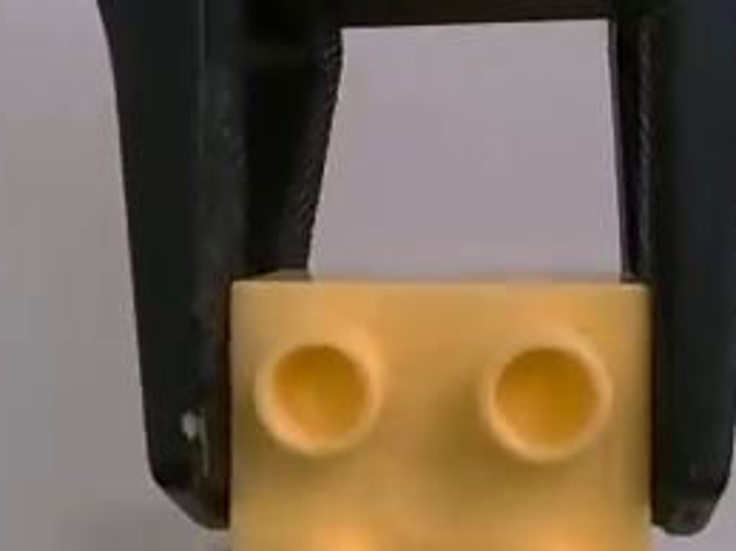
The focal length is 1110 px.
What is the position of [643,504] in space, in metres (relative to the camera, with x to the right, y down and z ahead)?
(0.020, 0.017, 0.081)

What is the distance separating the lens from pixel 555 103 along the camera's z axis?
379 mm

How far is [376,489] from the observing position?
0.269ft

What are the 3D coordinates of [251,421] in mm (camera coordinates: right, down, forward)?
(-9, 11, 84)

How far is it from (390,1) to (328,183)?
0.180 metres

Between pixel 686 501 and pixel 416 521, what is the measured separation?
0.064ft

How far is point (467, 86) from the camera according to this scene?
1.209 ft

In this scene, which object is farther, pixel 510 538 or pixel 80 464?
pixel 80 464

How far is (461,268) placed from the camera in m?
0.320

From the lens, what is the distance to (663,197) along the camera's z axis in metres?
0.079

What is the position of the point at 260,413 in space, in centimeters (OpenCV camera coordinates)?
(-0.8, 1.0, 8.1)

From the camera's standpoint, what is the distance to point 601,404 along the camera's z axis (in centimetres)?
7.8

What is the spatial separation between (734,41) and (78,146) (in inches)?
9.61

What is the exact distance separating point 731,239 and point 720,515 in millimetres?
242

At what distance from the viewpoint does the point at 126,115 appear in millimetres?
84

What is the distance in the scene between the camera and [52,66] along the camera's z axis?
0.312 meters

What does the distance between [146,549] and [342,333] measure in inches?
6.84

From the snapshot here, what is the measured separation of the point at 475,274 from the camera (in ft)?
1.053
